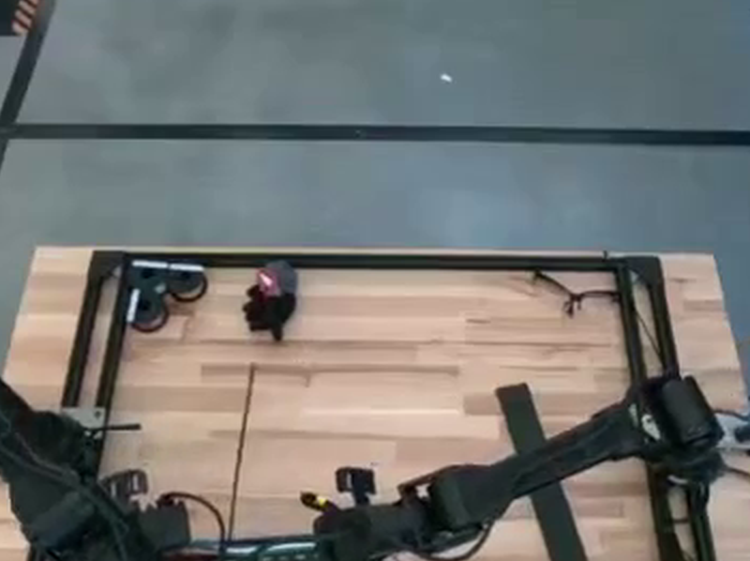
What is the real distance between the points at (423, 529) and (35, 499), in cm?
39.0
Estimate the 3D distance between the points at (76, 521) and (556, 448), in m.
0.481
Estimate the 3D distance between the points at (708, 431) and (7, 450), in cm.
68.9
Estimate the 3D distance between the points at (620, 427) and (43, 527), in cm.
56.5
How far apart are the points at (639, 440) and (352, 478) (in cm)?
35.9
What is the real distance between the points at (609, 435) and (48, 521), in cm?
55.0
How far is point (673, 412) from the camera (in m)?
0.697
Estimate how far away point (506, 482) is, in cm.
71.7
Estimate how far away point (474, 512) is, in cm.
72.1
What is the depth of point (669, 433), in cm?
70.0
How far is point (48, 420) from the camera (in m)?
0.906
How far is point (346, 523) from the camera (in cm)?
73.9
